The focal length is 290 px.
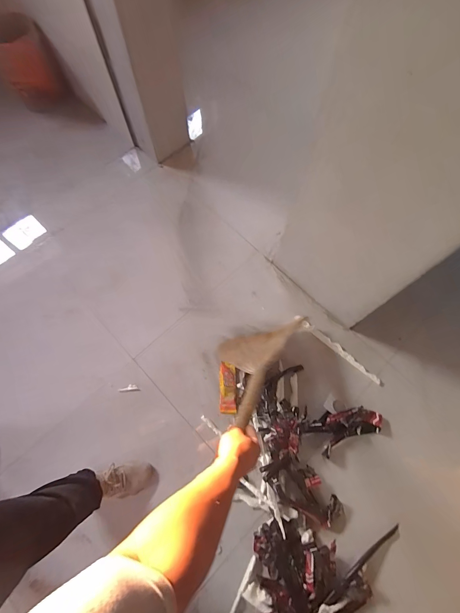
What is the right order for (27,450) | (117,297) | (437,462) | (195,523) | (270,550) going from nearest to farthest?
(195,523)
(270,550)
(27,450)
(117,297)
(437,462)

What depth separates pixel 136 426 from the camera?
1186mm

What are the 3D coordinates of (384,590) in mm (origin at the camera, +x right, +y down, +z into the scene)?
(534, 981, 988)

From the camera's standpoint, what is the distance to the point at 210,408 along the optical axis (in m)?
1.209

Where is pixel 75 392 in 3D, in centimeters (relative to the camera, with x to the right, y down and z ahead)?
(-66.6, 37.1, 126.1)

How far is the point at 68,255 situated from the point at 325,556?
1.702 metres

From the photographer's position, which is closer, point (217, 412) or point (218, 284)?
point (217, 412)

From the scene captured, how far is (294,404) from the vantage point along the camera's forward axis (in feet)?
3.911

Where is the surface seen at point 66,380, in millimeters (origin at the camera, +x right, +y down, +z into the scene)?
(-716, 326, 1287)

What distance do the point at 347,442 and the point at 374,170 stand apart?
1.313m

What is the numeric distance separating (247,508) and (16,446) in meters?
0.953

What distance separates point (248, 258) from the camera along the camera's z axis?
152.4 cm

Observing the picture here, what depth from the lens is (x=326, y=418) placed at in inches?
44.91

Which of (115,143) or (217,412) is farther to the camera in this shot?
(115,143)

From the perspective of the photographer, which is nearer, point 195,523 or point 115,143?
point 195,523

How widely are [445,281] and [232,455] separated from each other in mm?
2528

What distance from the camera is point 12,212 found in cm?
159.9

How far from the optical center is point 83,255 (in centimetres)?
151.3

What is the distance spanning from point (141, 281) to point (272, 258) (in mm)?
683

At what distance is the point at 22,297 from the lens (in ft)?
4.850

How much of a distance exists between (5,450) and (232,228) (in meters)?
1.424

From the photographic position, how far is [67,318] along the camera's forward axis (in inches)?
55.98

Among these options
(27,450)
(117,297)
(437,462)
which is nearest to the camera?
(27,450)
